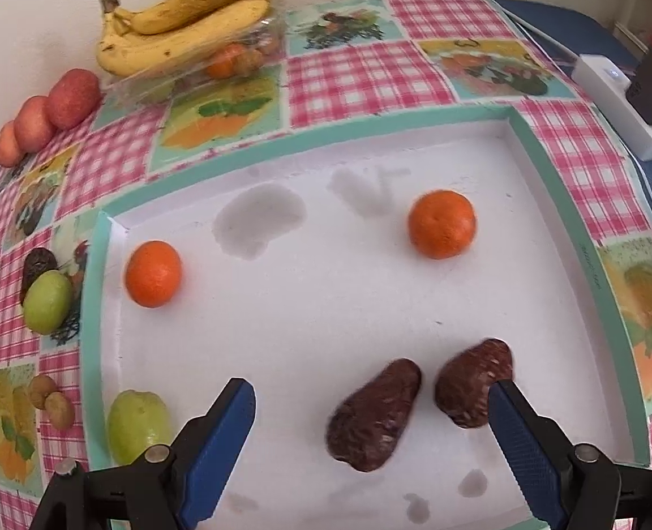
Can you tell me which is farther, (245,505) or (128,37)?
(128,37)

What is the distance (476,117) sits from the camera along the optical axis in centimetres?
19.4

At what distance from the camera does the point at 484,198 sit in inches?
7.54

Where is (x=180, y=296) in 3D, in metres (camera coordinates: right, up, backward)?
(-0.089, -0.018, -0.200)

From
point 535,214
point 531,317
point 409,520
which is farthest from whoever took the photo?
point 535,214

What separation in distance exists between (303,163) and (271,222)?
4.3 cm

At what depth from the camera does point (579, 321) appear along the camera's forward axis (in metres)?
0.15

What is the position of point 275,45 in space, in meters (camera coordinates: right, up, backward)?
(-0.051, 0.198, -0.267)

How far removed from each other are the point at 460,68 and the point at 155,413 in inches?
12.86

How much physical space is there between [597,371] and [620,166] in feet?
0.54

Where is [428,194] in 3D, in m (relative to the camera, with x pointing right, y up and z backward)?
(0.051, 0.036, -0.168)

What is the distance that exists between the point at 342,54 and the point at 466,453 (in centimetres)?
32.6

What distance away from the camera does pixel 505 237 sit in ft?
0.59

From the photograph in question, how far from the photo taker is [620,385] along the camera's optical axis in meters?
0.12

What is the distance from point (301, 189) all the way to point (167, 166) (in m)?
0.12

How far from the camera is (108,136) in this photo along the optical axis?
0.30 m

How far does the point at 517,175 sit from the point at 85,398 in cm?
29.8

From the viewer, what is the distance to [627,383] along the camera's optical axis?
11.6 cm

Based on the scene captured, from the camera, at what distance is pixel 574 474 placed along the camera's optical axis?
0.176 feet

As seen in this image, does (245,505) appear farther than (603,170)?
No

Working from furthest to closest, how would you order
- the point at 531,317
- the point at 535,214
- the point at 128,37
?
the point at 128,37 → the point at 535,214 → the point at 531,317

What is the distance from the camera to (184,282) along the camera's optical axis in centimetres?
20.3

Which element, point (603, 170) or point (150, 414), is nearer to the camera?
point (150, 414)
